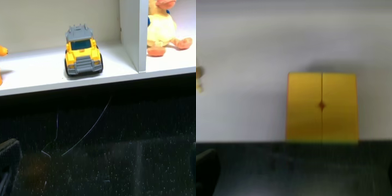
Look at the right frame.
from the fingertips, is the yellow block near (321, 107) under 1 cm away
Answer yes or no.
No

